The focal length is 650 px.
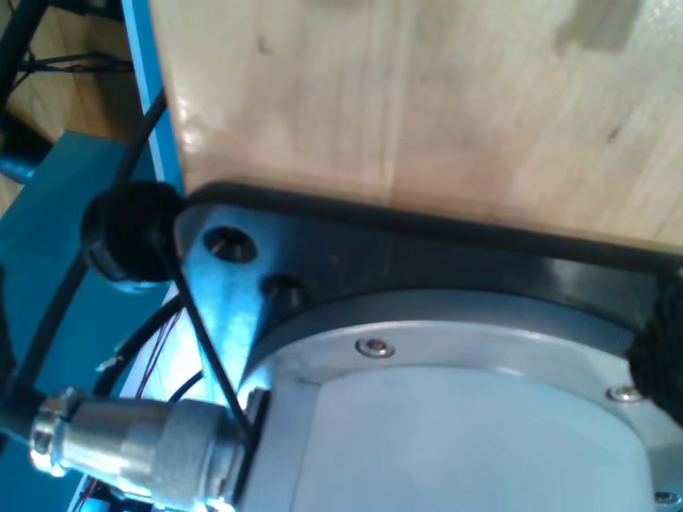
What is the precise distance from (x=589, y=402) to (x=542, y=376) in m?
0.01

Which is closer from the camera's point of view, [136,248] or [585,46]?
[585,46]

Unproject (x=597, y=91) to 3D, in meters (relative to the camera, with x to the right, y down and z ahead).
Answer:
(0.040, -0.026, 0.102)

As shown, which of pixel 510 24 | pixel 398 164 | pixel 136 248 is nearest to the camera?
pixel 510 24

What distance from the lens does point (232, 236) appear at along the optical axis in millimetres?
137

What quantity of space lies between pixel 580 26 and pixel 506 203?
0.04 m

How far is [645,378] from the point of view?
13.4 centimetres

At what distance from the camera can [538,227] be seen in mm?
125

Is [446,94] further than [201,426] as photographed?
No

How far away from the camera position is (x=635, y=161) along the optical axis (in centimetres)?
11.1

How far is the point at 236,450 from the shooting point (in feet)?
0.47

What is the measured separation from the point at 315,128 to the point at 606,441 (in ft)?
0.28

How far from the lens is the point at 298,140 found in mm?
119

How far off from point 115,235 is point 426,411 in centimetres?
7.5

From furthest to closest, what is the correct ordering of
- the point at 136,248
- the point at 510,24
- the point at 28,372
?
the point at 28,372 > the point at 136,248 > the point at 510,24

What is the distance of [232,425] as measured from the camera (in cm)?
15.0

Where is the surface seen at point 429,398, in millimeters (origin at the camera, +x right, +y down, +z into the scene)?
(18, 28, 132)

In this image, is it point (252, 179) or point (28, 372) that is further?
point (28, 372)

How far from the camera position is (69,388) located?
16.0 centimetres

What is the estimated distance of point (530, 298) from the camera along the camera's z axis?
0.13m

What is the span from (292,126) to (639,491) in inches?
4.02

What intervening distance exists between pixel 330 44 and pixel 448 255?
47mm

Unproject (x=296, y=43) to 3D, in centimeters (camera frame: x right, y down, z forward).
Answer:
(-0.7, -3.5, 10.5)
